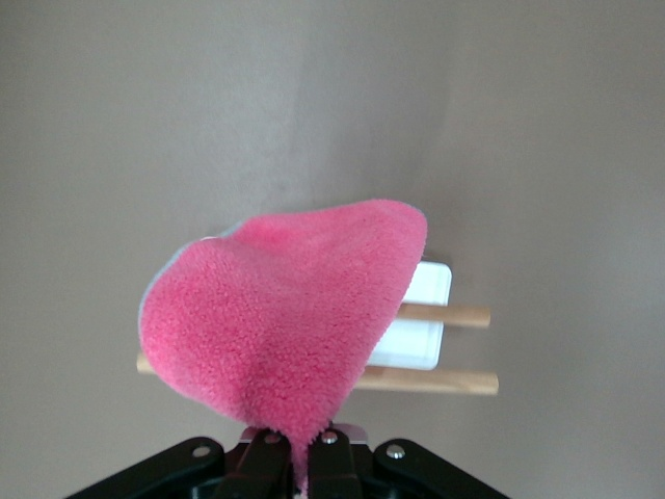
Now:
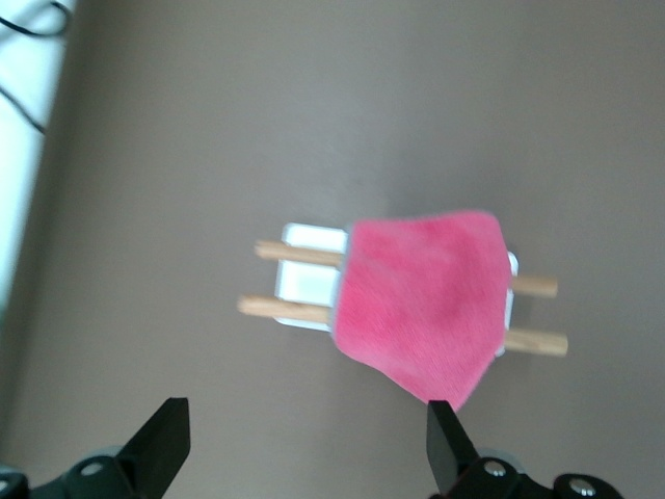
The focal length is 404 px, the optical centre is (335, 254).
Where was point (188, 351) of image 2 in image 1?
[94, 381]
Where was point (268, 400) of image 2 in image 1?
[191, 426]
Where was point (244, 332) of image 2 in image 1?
hidden
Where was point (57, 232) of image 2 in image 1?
out of view
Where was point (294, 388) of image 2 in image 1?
hidden
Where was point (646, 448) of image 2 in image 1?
[561, 441]
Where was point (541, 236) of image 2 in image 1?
[475, 244]
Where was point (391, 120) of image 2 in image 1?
[317, 115]
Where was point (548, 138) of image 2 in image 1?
[484, 140]
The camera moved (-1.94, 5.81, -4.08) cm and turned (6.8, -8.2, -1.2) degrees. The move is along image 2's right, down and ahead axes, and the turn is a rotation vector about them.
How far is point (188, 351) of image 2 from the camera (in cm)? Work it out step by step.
Same point in image 1: (94, 381)
Lens distortion: small
With the camera's turn undone = (94, 381) rotated by (-6.8, 8.2, 1.2) degrees = (155, 420)
Disparity in y = 420 - 351 = 69 px
Pixels from centre = 420 - 254 = 166 px
Depth = (focal length · move down - pixels from centre · move ahead) / disparity = (404 · 5.81 - 166 · (-4.08)) / 69 = (2347.24 - (-677.28)) / 69 = 3024.52 / 69 = 43.8 cm
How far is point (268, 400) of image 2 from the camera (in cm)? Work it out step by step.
Same point in image 1: (191, 426)
Lens distortion: small
With the camera's turn undone = (191, 426) rotated by (-6.8, 8.2, 1.2) degrees = (243, 475)
Disparity in y = 475 - 400 = 75 px
Pixels from centre = 475 - 254 = 221 px
Depth = (focal length · move down - pixels from centre · move ahead) / disparity = (404 · 5.81 - 221 · (-4.08)) / 75 = (2347.24 - (-901.68)) / 75 = 3248.92 / 75 = 43.3 cm
